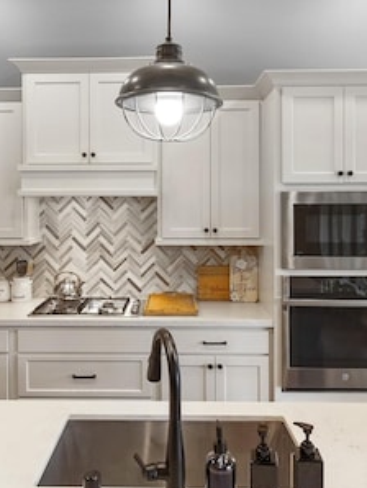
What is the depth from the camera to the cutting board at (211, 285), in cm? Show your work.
Edges: (213, 264), (213, 301)
True span across the view ≈ 25.0 cm
Span in the image = 301 - 264 = 37 px
Focal length ≈ 470 px
Depth = focal length × true span / span in the image = 470 × 25.0 / 37 = 317.6 cm
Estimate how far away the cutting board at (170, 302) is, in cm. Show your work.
Edges: (144, 303), (197, 303)
True span across the view ≈ 33.7 cm
Span in the image = 197 - 144 = 53 px
Depth = focal length × true span / span in the image = 470 × 33.7 / 53 = 298.8 cm
